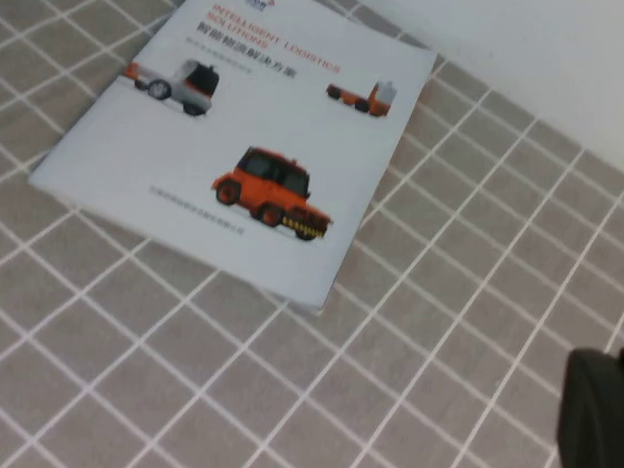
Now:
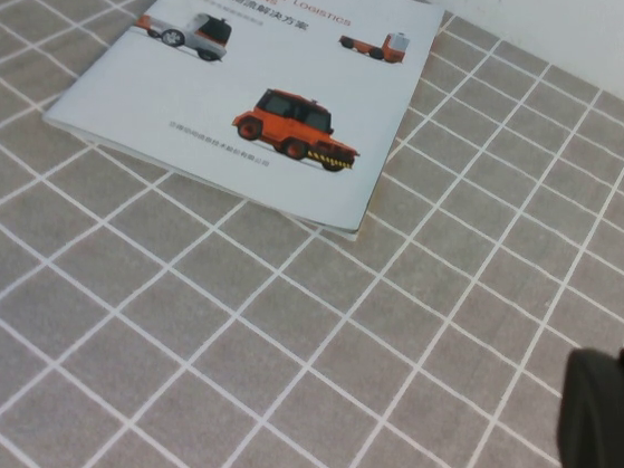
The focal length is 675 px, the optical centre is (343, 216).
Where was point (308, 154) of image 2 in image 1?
[283, 221]
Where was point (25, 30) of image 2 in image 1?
[14, 78]
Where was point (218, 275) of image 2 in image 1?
[186, 351]
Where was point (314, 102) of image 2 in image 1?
[294, 161]
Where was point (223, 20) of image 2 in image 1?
[212, 68]
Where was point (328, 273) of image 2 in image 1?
[291, 349]
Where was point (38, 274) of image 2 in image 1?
[19, 349]
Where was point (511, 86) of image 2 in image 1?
[493, 143]
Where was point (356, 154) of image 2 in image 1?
[330, 222]
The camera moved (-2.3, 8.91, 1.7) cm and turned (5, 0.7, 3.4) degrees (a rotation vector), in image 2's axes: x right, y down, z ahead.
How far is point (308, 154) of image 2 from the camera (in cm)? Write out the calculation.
Match in image 1: (283, 221)
Lens distortion: small
Corrected for the turn = (283, 221) rotated by (-5, -0.7, -3.4) degrees = (277, 284)
Disparity in y = 284 − 154 = 130 px
Pixels from centre = 284 − 216 = 68 px
Depth = (focal length × move down − pixels from centre × move ahead) ÷ disparity = (675 × 8.91 − 68 × 1.7) ÷ 130 = (6014.25 − 115.6) ÷ 130 = 5898.65 ÷ 130 = 45.4 cm
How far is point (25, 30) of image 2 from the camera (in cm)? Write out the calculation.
Match in image 1: (14, 78)
Lens distortion: small
Corrected for the turn = (14, 78) rotated by (-5, -0.7, -3.4) degrees = (2, 158)
Disparity in y = 158 − 30 = 128 px
Pixels from centre = 158 − 216 = -58 px
Depth = (focal length × move down − pixels from centre × move ahead) ÷ disparity = (675 × 8.91 − (-58) × 1.7) ÷ 128 = (6014.25 − (-98.6)) ÷ 128 = 6112.85 ÷ 128 = 47.8 cm
